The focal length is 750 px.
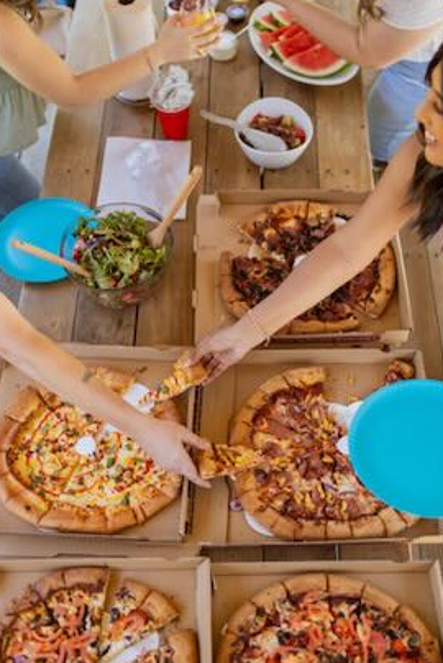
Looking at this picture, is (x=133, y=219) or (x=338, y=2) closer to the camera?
(x=133, y=219)

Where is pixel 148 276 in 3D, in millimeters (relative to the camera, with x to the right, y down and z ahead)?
(-189, -142, 1929)

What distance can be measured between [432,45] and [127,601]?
6.63 ft

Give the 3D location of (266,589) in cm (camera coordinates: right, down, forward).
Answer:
(10, 56, 163)

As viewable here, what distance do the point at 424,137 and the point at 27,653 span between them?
144 cm

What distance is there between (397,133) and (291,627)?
210 cm

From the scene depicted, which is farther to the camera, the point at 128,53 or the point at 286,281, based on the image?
the point at 128,53

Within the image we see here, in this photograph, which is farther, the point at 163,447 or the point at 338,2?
the point at 338,2

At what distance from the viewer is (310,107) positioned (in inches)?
97.3

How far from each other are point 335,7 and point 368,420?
1764mm

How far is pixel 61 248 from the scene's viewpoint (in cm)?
199

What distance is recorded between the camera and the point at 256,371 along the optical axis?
6.25 ft

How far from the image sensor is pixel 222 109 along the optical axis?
2.47 meters

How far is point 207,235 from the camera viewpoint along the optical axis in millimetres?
2080

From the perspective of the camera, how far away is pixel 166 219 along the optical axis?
6.35 ft

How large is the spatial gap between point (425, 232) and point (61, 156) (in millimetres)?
1161

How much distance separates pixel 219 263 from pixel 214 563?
2.61 feet

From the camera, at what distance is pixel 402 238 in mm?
3083

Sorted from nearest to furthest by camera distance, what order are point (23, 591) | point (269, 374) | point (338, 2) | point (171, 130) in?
point (23, 591)
point (269, 374)
point (171, 130)
point (338, 2)

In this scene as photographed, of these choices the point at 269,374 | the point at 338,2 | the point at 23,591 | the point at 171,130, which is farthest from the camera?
the point at 338,2

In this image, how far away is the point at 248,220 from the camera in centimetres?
211

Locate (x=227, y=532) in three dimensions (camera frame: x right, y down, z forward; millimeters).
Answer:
(12, 454, 1700)

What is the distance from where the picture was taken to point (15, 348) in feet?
5.35
